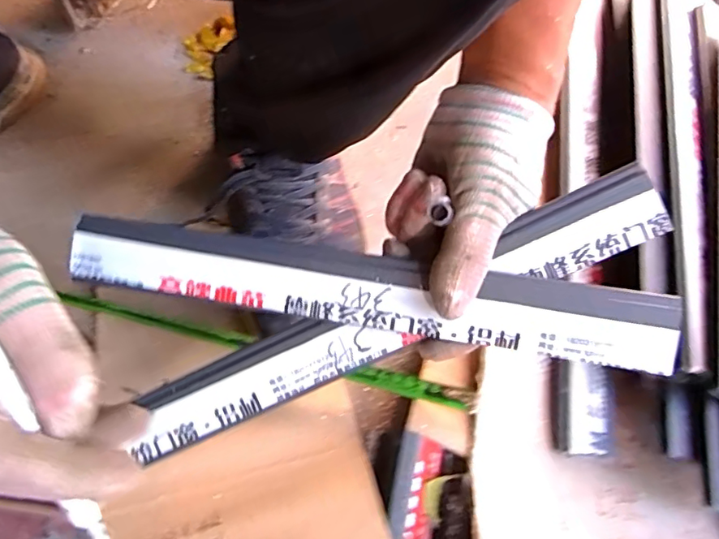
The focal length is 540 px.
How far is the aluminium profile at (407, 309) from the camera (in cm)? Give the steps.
Opposite edges: (72, 251), (681, 340)
Physical size: about 35.3 cm
Apparent size = sqrt((681 - 72)^2 + (340 - 251)^2) = 615 px
Distance from the camera = focal length * physical size / apparent size = 540 * 35.3 / 615 = 31.0 cm
